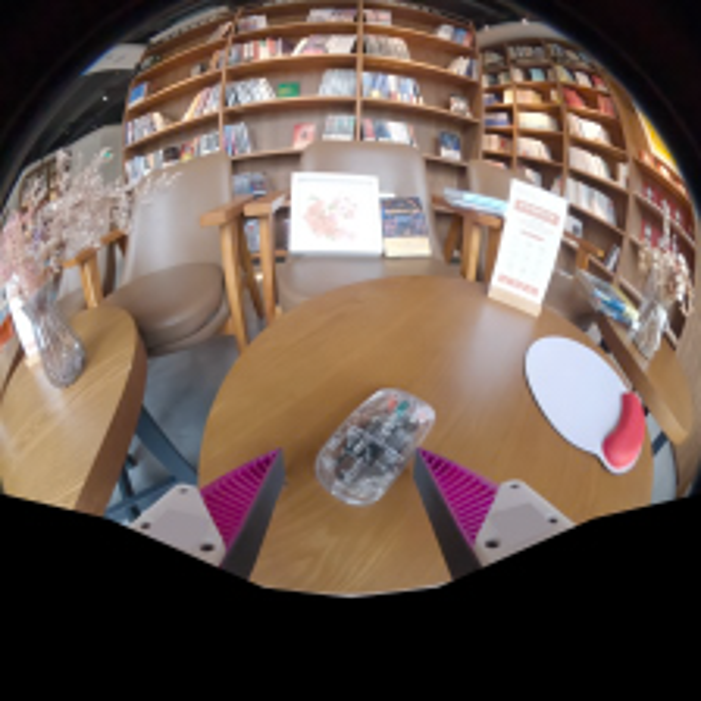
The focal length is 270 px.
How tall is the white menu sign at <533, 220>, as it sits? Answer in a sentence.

As it sits, the white menu sign at <533, 220> is 20.5cm tall.

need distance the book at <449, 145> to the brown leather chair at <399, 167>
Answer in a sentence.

The distance from the book at <449, 145> to the brown leather chair at <399, 167> is 118.3cm.

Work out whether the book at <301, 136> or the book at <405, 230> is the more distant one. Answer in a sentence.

From the camera's viewpoint, the farther of the book at <301, 136> and the book at <405, 230> is the book at <301, 136>.

